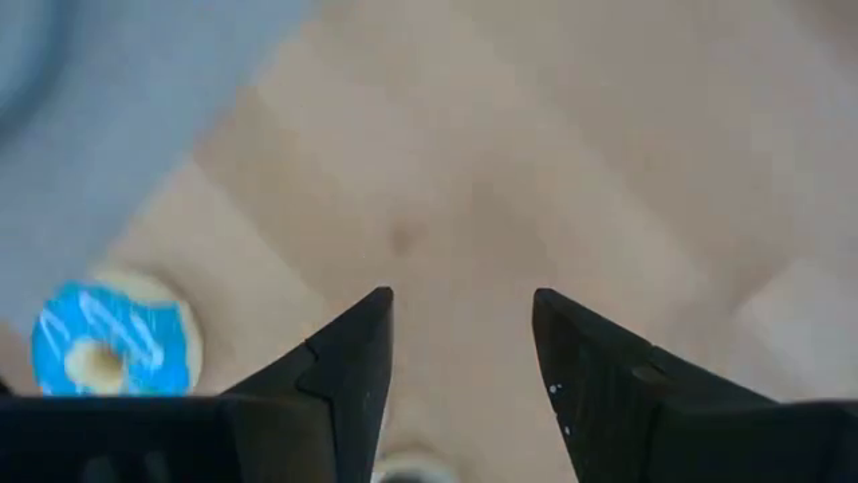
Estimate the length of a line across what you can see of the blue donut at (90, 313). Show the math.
True size: about 7.7 cm
Edge pixels: (32, 338), (188, 338)
Apparent size = 188 - 32 = 156 px
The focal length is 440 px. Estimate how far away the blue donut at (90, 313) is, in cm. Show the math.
Depth = focal length * true size / apparent size = 440 * 7.7 / 156 = 21.7 cm
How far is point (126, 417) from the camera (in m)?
0.034
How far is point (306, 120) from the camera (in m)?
0.207
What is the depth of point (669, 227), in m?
0.188
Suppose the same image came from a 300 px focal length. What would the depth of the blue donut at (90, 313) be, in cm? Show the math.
Depth = focal length * true size / apparent size = 300 * 7.7 / 156 = 14.8 cm
